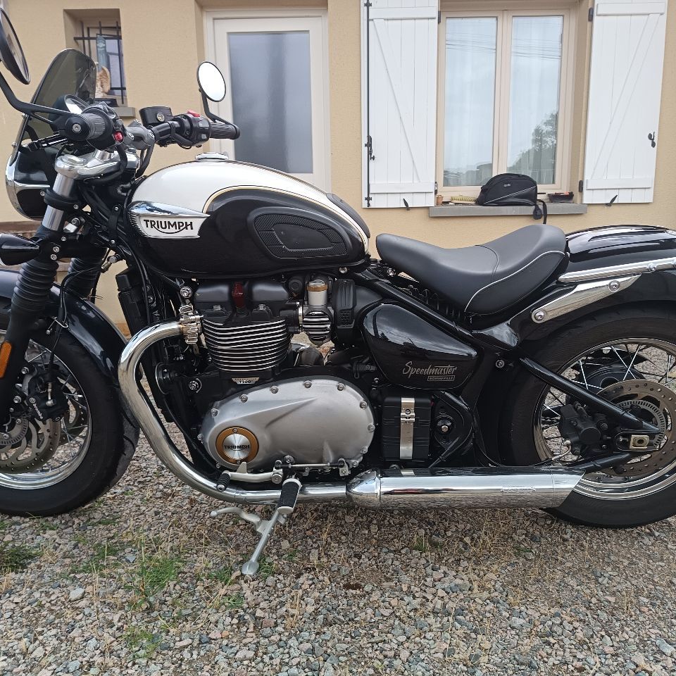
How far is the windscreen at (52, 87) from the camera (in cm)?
133.7
